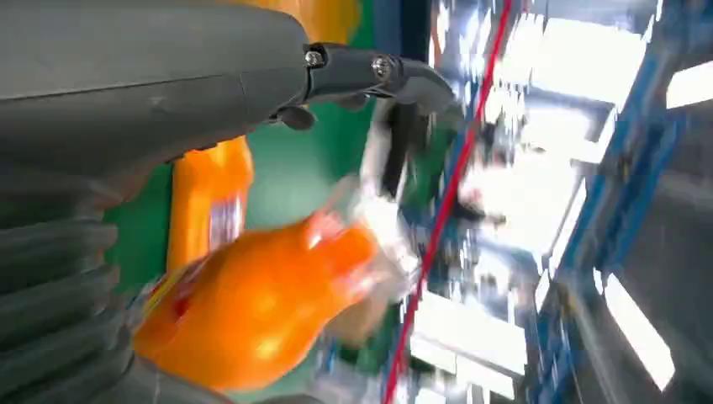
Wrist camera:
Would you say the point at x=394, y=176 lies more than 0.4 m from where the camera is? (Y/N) Y
